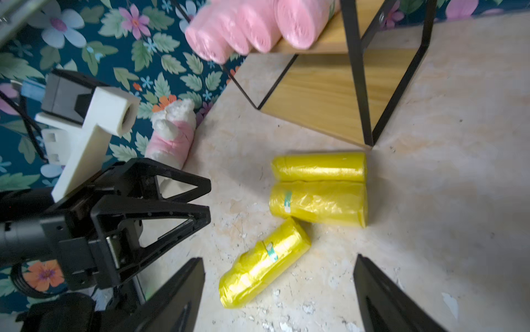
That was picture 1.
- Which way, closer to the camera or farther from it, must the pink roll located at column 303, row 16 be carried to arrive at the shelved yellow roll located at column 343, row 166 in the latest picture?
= farther
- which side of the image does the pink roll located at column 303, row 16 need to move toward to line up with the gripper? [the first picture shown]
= left
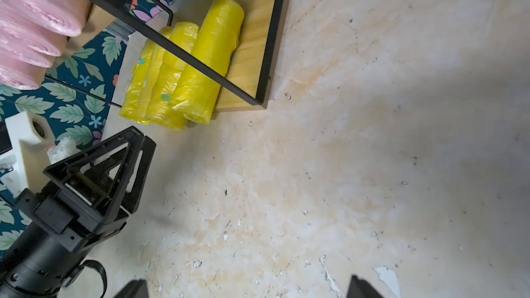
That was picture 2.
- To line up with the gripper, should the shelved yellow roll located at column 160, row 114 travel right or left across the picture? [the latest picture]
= right
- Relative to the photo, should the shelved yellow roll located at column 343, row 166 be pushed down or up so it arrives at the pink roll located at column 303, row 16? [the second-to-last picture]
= up
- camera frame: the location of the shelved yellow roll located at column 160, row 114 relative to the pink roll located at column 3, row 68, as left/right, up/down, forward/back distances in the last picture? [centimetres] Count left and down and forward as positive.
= [-14.6, 3.7, 6.7]
